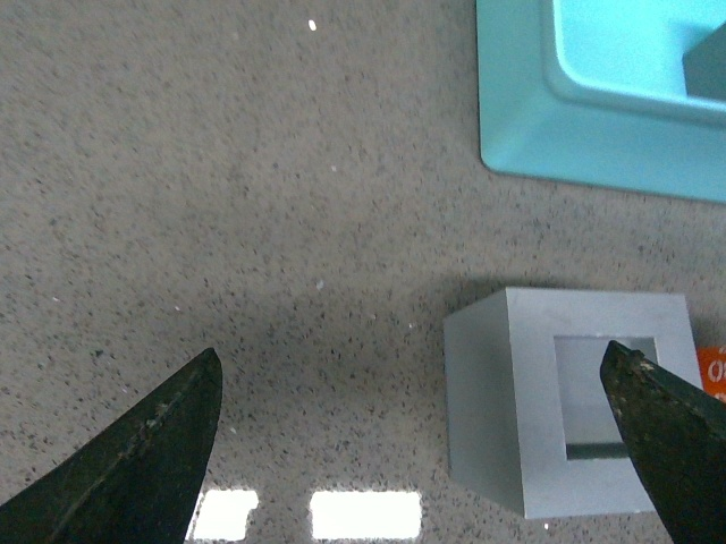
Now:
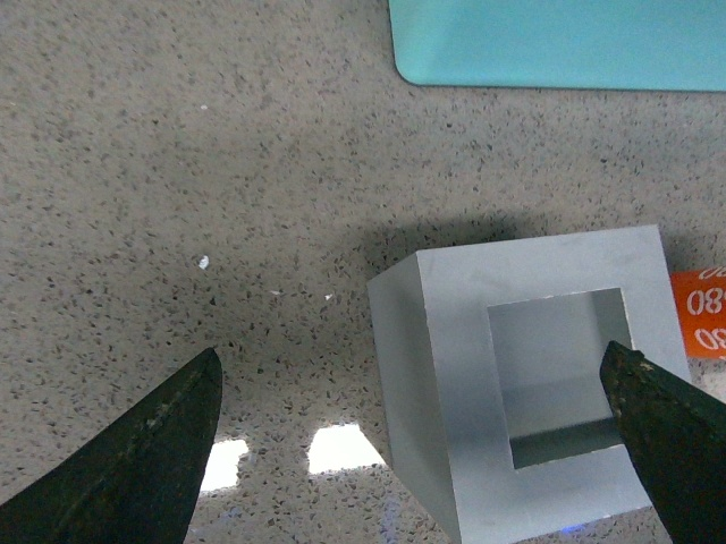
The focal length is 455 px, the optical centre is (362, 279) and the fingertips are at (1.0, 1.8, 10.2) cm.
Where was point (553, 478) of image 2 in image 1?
[595, 473]
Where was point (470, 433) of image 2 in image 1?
[535, 425]
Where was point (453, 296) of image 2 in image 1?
[529, 323]
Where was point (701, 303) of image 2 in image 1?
[720, 371]
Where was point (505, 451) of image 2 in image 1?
[561, 445]
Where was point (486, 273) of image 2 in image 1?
[554, 311]
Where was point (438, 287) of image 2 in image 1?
[519, 315]
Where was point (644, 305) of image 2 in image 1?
[672, 353]
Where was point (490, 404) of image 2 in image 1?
[552, 407]
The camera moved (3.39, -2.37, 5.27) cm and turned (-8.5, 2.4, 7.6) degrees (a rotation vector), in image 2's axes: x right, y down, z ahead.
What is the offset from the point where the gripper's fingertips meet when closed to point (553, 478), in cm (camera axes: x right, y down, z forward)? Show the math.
Match in image 1: (595, 473)
Lens distortion: small
Without the rotation = (595, 473) rotated by (8.5, -2.4, -7.6) degrees = (579, 366)
Disparity in y = 366 - 478 = -112 px
Pixels from centre = 366 - 279 = 87 px
Depth = (focal length * move down - pixels from centre * move ahead) / disparity = (455 * (-2.37) - 87 * 5.27) / (-112) = (-1078.35 - 458.49) / (-112) = -1536.84 / (-112) = 13.7 cm
Right of the camera = (x - centre x) * depth / focal length = (553 - 362) * 13.7 / 455 = 5.8 cm
Down from the camera = (y - centre y) * depth / focal length = (478 - 279) * 13.7 / 455 = 6.0 cm
Offset = (right, down, depth) - fingertips = (5.8, 6.0, 13.7) - (1.0, 1.8, 10.2) = (4.8, 4.2, 3.5) cm
Between the fingers? no
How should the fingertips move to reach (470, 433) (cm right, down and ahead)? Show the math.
Match in image 1: (535, 425)
Lens distortion: small
Without the rotation = (535, 425) rotated by (8.5, -2.4, -7.6) degrees = (521, 331)
Disparity in y = 331 - 433 = -102 px
Pixels from centre = 331 - 279 = 52 px
Depth = (focal length * move down - pixels from centre * move ahead) / disparity = (455 * (-2.37) - 52 * 5.27) / (-102) = (-1078.35 - 274.04) / (-102) = -1352.39 / (-102) = 13.3 cm
Right of the camera = (x - centre x) * depth / focal length = (470 - 362) * 13.3 / 455 = 3.2 cm
Down from the camera = (y - centre y) * depth / focal length = (433 - 279) * 13.3 / 455 = 4.5 cm
Offset = (right, down, depth) - fingertips = (3.2, 4.5, 13.3) - (1.0, 1.8, 10.2) = (2.2, 2.7, 3.1) cm
Between the fingers? no
